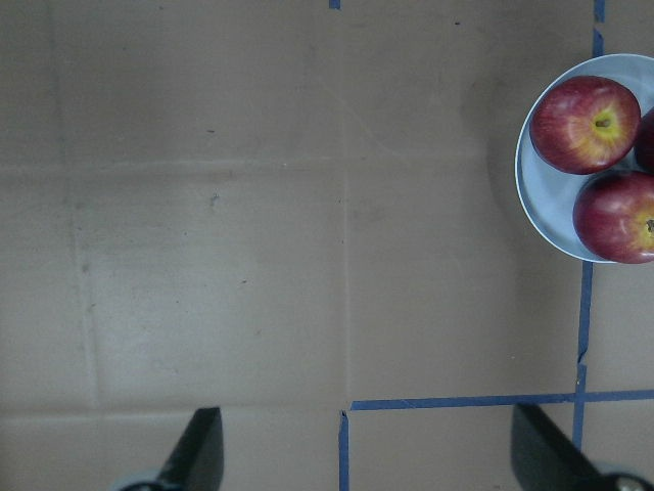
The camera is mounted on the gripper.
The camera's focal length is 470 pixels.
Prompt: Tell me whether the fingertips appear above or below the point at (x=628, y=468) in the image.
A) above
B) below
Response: A

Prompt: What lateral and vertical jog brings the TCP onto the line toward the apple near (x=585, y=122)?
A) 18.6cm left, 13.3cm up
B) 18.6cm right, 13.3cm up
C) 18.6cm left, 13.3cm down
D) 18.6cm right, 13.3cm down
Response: B

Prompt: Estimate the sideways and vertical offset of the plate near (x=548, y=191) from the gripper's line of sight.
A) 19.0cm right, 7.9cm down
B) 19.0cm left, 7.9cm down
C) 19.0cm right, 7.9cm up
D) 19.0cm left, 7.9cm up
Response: C

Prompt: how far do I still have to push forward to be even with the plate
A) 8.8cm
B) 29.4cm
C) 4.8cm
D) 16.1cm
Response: B

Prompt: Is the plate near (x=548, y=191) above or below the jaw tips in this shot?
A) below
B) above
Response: B

